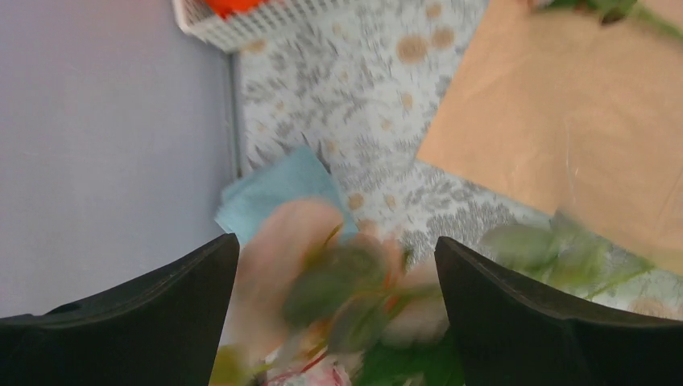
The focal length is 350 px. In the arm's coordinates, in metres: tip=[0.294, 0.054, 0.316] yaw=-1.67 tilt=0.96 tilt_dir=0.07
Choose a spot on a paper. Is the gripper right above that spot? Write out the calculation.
Paper: pixel (556, 129)
Where the gripper would land: (398, 226)
Error right in the picture ≈ 0.184 m
Error up in the picture ≈ 0.114 m
Picture right, in the arm's axes = (cos(yaw), sin(yaw)) = (cos(-1.67), sin(-1.67)) = (-0.099, -0.995)
Picture up, in the arm's axes = (-sin(yaw), cos(yaw)) = (0.995, -0.099)
Move = error right × picture right + error up × picture up = 0.184 × (-0.099, -0.995) + 0.114 × (0.995, -0.099) = (0.095, -0.194) m
New position = tip + move = (0.294, 0.054) + (0.095, -0.194) = (0.389, -0.140) m
Length of the move = √(0.095² + (-0.194)²) = 0.216 m
Lined up (within 0.02 m)? 0.216 ≥ 0.02, so no
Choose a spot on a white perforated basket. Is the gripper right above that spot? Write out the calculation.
White perforated basket: pixel (250, 28)
Where the gripper would land: (398, 226)
Error right in the picture ≈ -0.190 m
Error up in the picture ≈ 0.265 m
Picture right, in the arm's axes = (cos(yaw), sin(yaw)) = (cos(-1.67), sin(-1.67)) = (-0.099, -0.995)
Picture up, in the arm's axes = (-sin(yaw), cos(yaw)) = (0.995, -0.099)
Move = error right × picture right + error up × picture up = -0.190 × (-0.099, -0.995) + 0.265 × (0.995, -0.099) = (0.282, 0.163) m
New position = tip + move = (0.294, 0.054) + (0.282, 0.163) = (0.576, 0.217) m
Length of the move = √(0.282² + 0.163²) = 0.326 m
Lined up (within 0.02 m)? 0.326 ≥ 0.02, so no
